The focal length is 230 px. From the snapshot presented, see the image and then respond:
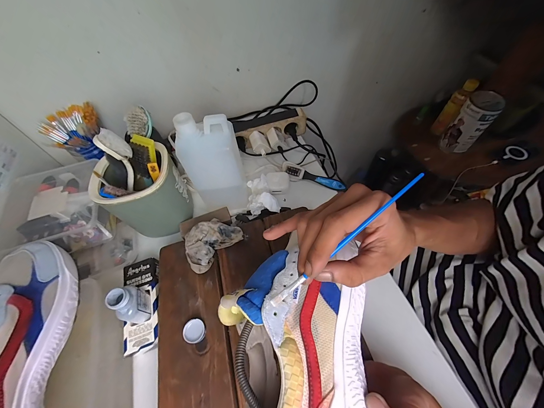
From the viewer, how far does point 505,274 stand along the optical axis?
29.8 centimetres

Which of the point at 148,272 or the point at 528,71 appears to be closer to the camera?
the point at 148,272

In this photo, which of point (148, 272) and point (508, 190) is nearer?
point (508, 190)

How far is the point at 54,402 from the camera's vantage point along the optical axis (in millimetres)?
325

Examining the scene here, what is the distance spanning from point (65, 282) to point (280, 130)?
1.611 ft

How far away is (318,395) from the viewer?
19.5 centimetres

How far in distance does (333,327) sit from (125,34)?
60.8 cm

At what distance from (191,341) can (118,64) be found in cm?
54.8

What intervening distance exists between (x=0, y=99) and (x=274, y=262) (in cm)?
62.8

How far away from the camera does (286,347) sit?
8.11 inches

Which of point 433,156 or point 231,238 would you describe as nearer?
point 231,238

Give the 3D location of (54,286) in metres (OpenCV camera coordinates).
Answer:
(-0.275, 0.104, 0.296)

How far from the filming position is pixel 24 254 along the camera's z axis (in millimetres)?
302

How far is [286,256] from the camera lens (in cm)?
28.3

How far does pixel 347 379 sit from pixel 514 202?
0.307 metres

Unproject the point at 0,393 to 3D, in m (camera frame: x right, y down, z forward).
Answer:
(-0.252, 0.176, 0.217)

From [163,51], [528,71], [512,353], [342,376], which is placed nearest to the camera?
[342,376]

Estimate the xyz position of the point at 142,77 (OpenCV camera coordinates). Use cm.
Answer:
(-28.9, -28.3, 52.2)

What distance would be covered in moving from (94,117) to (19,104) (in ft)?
0.501

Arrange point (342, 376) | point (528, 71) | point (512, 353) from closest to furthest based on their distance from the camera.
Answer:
1. point (342, 376)
2. point (512, 353)
3. point (528, 71)

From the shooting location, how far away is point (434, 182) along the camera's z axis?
3.374 feet

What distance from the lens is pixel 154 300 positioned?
38.0 cm

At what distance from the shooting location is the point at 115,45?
1.506ft
